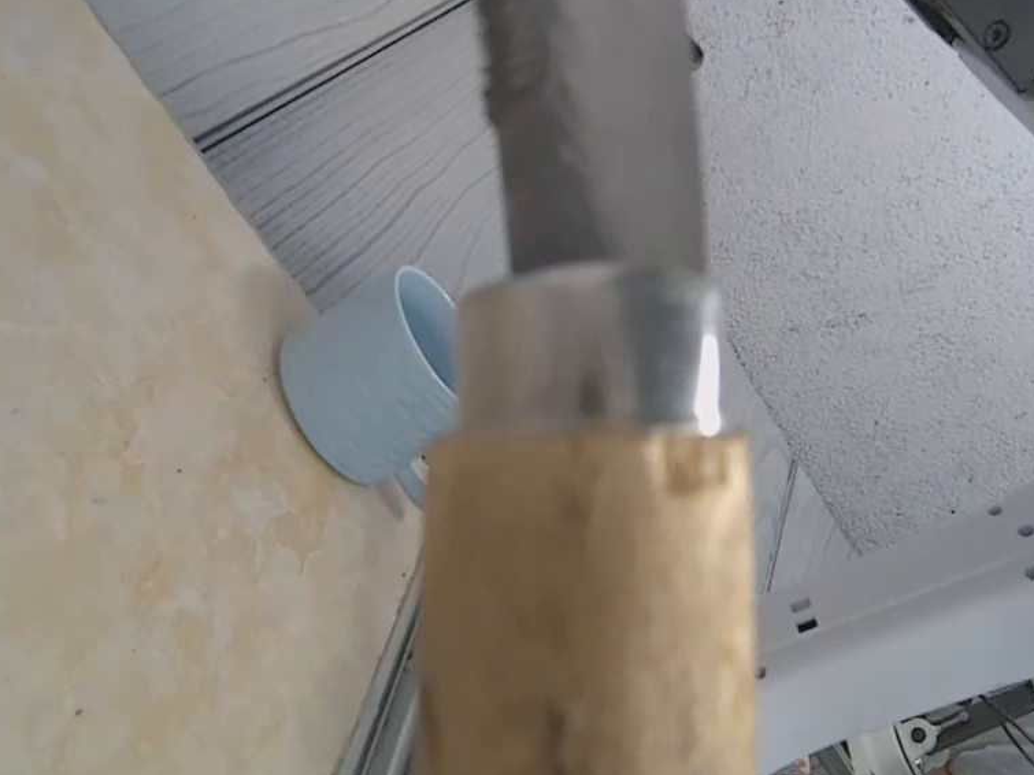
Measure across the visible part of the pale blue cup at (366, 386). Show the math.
Actual span: about 11.7 cm
Edges: (332, 466), (417, 269)
Span in pixels = sqrt((417 - 332)^2 + (466 - 269)^2) = 215 px
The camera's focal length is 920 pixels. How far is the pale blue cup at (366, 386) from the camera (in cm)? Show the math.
Depth = focal length * actual span / span in pixels = 920 * 11.7 / 215 = 50.1 cm
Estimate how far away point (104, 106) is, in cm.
49.8
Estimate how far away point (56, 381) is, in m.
0.383
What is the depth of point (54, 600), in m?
0.337
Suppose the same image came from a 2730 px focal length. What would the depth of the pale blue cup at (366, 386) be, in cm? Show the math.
Depth = focal length * actual span / span in pixels = 2730 * 11.7 / 215 = 148.6 cm
